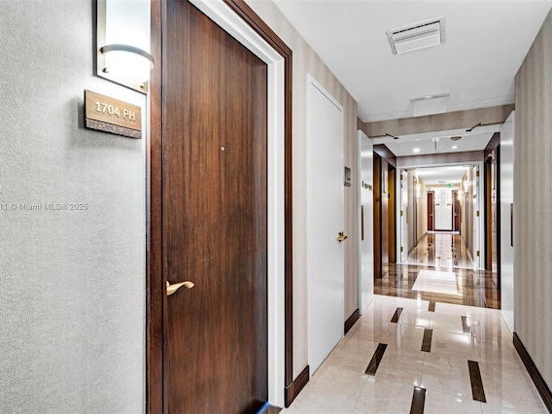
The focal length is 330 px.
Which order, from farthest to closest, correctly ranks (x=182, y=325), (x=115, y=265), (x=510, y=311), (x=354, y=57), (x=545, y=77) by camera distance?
(x=510, y=311) → (x=354, y=57) → (x=545, y=77) → (x=182, y=325) → (x=115, y=265)

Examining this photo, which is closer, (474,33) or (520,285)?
(474,33)

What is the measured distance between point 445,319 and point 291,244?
257 centimetres

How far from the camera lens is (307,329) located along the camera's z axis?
2.38 metres

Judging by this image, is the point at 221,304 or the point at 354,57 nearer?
the point at 221,304

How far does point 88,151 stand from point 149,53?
0.36m

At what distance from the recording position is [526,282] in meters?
2.63

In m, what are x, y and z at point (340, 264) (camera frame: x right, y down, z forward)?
(0.61, 0.55, 3.11)

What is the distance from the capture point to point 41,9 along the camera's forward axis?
84cm

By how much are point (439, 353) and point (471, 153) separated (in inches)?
211

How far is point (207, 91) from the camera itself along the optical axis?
1574 millimetres

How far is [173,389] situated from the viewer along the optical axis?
4.43ft

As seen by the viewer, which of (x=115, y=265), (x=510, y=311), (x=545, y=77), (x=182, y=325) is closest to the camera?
(x=115, y=265)

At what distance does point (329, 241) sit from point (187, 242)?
5.43 feet

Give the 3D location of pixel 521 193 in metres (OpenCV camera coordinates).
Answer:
(2.08, -0.11, 2.78)

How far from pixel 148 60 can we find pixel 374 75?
253 cm

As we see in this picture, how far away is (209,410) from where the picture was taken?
1.58 m

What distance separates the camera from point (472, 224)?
7804 millimetres

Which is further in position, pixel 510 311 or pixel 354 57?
pixel 510 311

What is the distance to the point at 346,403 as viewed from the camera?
2.11 m

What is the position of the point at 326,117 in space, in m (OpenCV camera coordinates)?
(0.43, -0.77, 2.79)

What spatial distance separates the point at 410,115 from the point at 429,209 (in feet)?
49.5

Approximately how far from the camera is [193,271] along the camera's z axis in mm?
1478
